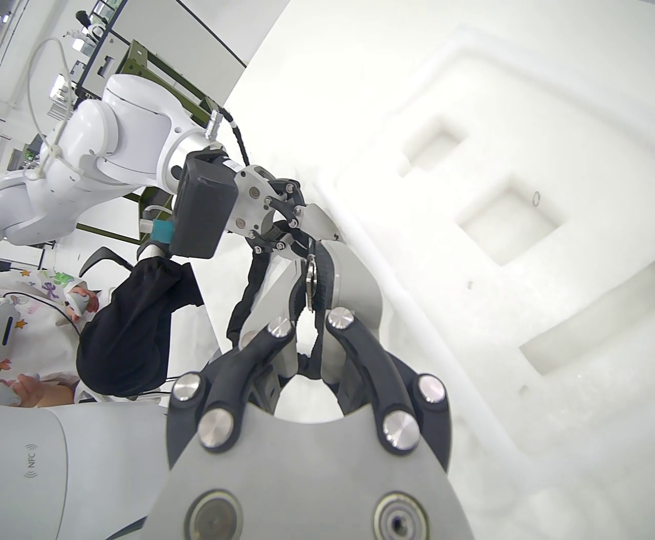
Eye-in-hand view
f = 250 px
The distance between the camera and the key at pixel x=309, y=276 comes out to 5 inches.
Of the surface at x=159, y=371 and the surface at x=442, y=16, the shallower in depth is the surface at x=442, y=16.
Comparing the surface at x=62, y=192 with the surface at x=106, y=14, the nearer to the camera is the surface at x=62, y=192.
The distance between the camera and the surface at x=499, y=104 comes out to 7 inches.
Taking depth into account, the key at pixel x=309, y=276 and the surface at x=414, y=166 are 7 inches apart.
